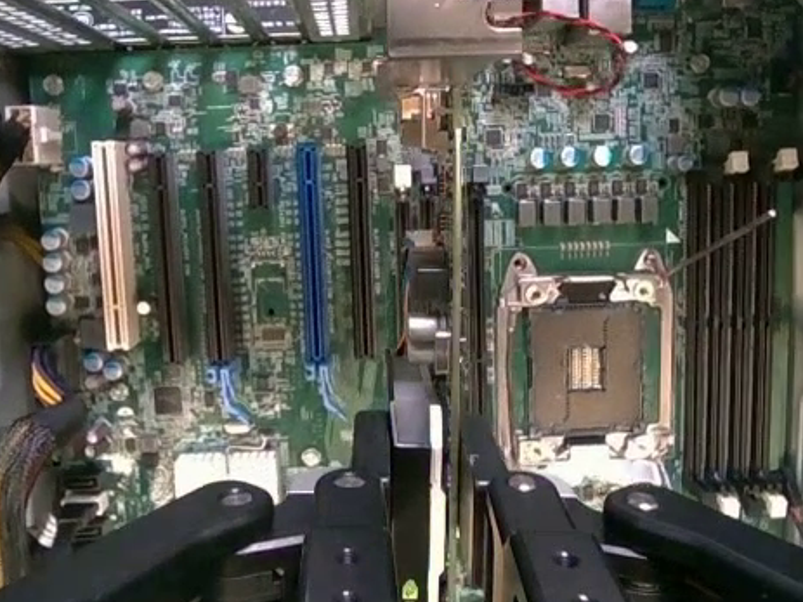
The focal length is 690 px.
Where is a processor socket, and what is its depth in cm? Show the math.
Location: (585, 359)
Edge pixels: (495, 359), (674, 354)
Size in the image = √((674 - 495)² + (359 - 354)²) = 179 px
Physical size ≈ 7.9 cm
Distance from the camera = focal length × physical size / size in the image = 690 × 7.9 / 179 = 30.5 cm
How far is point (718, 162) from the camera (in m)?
0.28
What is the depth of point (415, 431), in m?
0.13
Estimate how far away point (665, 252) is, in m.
0.29
